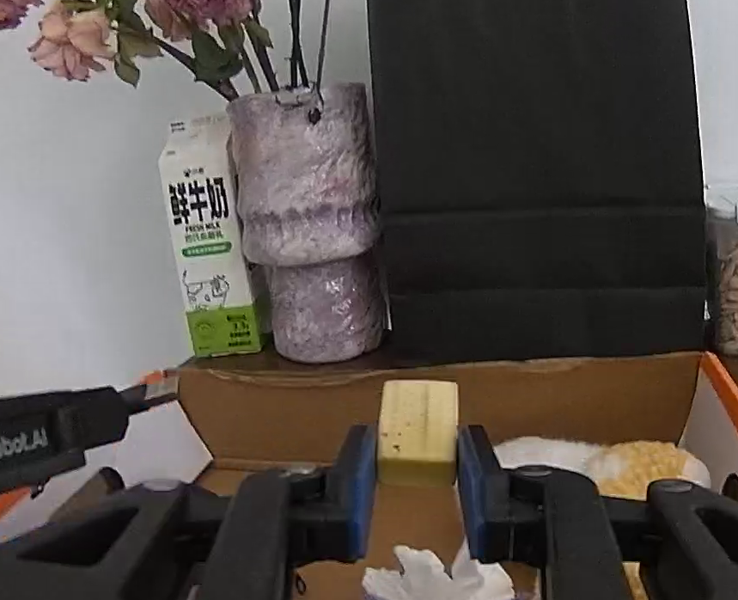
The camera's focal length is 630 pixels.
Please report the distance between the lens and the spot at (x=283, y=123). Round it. 50 centimetres
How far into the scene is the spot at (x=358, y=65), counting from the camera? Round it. 58 centimetres
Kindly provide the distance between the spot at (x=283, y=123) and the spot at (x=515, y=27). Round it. 20 centimetres
